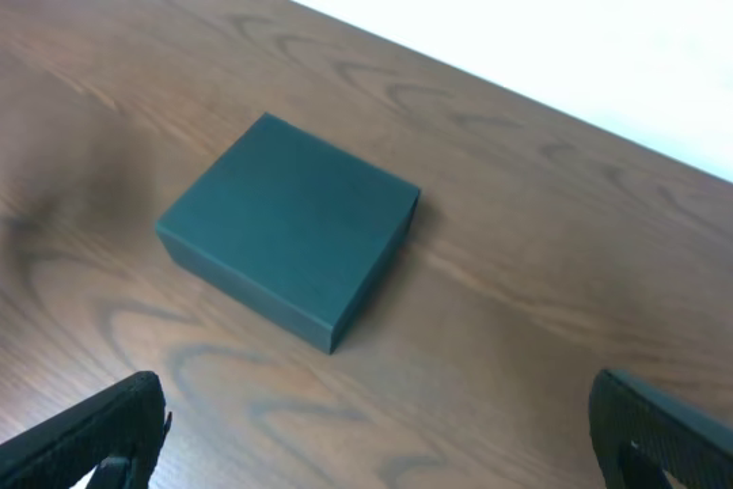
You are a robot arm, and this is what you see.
What is the remaining forward travel for the fingers to reach the whole box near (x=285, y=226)?
a: 18.4 cm
b: 32.5 cm
=> b
Figure out whether the whole box lies left or right of the hand.
a: right
b: left
=> b
